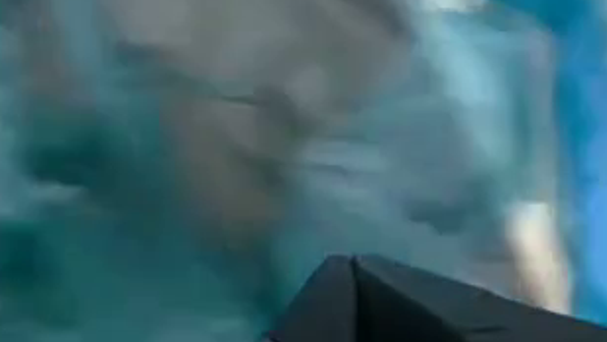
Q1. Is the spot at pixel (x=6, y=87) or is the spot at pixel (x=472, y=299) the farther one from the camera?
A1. spot at pixel (x=6, y=87)

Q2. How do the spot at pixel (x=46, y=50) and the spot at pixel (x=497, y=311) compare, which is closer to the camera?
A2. spot at pixel (x=497, y=311)

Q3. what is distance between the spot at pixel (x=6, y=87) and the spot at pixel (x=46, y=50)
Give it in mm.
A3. 15

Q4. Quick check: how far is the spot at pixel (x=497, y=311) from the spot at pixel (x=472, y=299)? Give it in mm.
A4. 5

